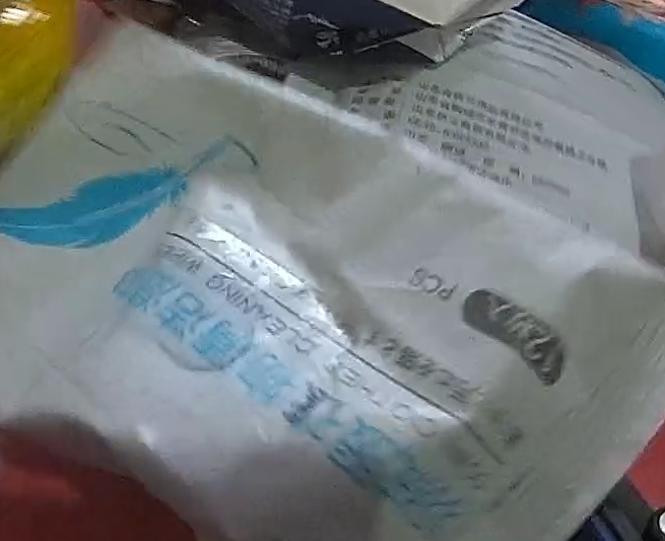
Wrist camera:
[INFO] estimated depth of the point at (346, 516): 8 cm
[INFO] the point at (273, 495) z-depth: 8 cm
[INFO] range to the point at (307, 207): 10 cm
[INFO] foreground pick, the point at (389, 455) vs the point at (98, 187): the point at (389, 455)
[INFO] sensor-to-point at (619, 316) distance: 8 cm
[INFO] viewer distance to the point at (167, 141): 11 cm
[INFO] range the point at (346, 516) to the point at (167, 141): 7 cm
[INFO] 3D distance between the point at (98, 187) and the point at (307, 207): 4 cm
